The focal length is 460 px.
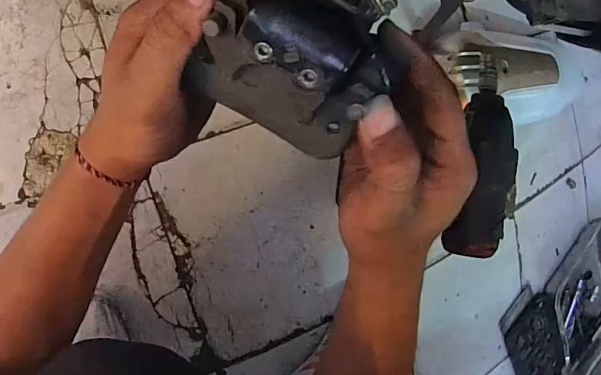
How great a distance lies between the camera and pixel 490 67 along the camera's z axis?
44.0cm

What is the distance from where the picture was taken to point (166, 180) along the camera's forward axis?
1.765 feet

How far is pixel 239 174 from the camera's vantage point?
22.76 inches

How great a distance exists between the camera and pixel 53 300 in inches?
9.99

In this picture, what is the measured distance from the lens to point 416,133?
23.4 cm

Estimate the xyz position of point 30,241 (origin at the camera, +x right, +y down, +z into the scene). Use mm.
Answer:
(-166, 36, 246)

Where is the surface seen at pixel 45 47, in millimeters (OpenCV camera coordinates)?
(-299, -169, 463)

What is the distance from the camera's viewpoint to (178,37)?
0.583 feet

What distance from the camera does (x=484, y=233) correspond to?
42.5 cm

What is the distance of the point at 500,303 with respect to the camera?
2.689ft

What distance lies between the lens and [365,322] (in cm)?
27.6

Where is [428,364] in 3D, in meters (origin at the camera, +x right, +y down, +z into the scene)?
(0.244, 0.318, 0.767)
